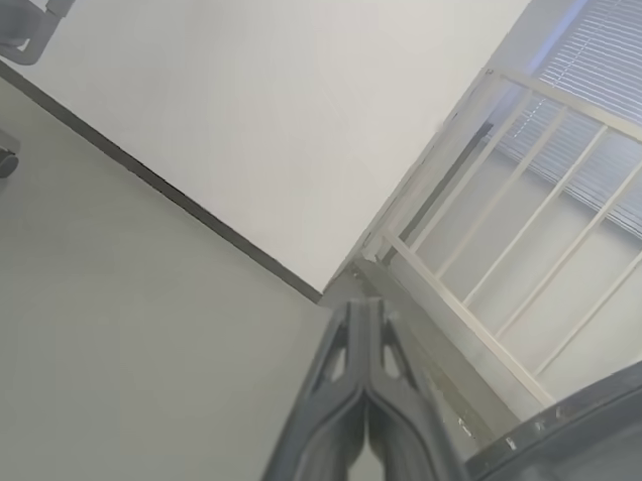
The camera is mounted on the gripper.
[request] Let me know the depth of pixel (x=597, y=370). No need to be exact.
[reply] 1.2 m
[request] Tell me the depth offset from pixel (x=7, y=456) to pixel (x=451, y=385). No need to be exact.
[reply] 0.6 m
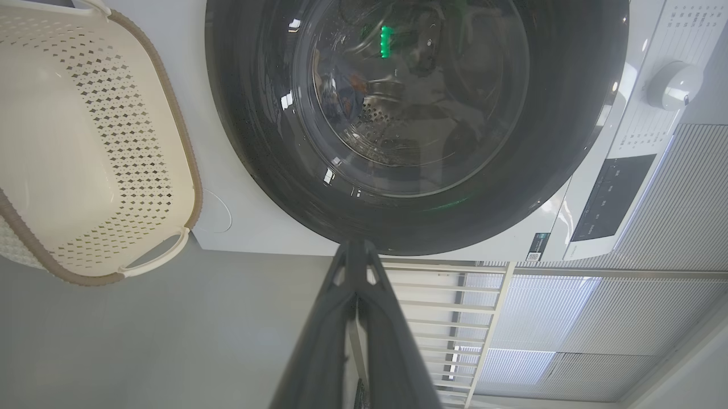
[request] Let me know the depth of pixel (x=275, y=156). No need to be exact.
[reply] 0.4 m
